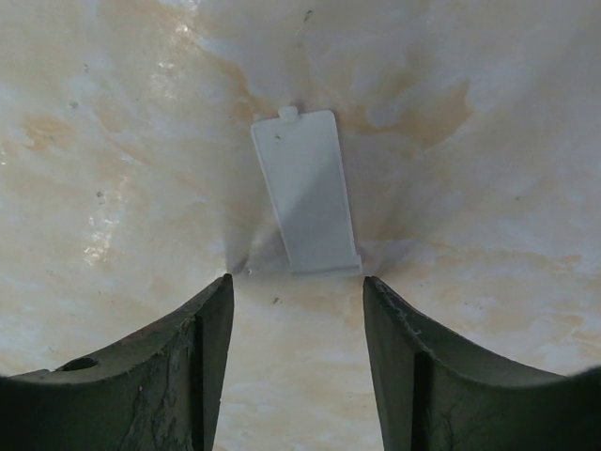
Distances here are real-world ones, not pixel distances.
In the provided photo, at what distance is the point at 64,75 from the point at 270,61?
0.181 feet

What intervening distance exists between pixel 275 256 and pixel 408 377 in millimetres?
73

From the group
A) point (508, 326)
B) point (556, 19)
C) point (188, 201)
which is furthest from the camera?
point (508, 326)

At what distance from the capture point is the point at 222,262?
5.88 inches

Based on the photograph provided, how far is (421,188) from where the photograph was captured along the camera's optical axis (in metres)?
0.126

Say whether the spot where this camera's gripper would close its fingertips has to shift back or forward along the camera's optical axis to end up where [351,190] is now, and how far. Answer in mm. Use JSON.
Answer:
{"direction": "back", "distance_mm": 22}

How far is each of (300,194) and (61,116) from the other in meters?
0.072

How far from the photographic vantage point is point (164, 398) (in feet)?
0.242

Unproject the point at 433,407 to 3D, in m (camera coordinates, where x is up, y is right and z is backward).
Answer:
(-0.031, 0.023, -0.068)

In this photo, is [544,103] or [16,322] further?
[16,322]

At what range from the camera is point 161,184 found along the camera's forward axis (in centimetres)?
12.9

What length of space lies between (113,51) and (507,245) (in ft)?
0.442

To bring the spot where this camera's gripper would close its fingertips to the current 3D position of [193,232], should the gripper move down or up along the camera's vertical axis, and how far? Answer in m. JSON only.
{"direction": "up", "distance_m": 0.019}

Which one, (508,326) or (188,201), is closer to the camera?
(188,201)

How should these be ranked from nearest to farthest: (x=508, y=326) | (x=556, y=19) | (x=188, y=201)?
(x=556, y=19) → (x=188, y=201) → (x=508, y=326)

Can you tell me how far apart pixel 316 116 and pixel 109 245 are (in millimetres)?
89

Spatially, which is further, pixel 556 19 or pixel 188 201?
pixel 188 201

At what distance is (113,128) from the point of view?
0.385 feet

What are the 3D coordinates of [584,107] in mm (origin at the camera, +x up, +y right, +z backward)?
(32, 77, -107)

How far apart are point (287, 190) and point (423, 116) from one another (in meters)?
0.046

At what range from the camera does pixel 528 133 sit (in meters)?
0.112

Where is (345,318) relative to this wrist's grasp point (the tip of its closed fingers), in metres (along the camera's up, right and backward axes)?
(-0.017, 0.019, -0.018)

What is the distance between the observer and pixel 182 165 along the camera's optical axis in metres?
0.124

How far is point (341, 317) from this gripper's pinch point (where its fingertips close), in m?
0.030

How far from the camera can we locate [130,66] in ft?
0.347

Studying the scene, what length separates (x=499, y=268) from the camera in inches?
5.72

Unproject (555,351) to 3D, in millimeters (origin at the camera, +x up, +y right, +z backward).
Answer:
(-56, 113, -176)
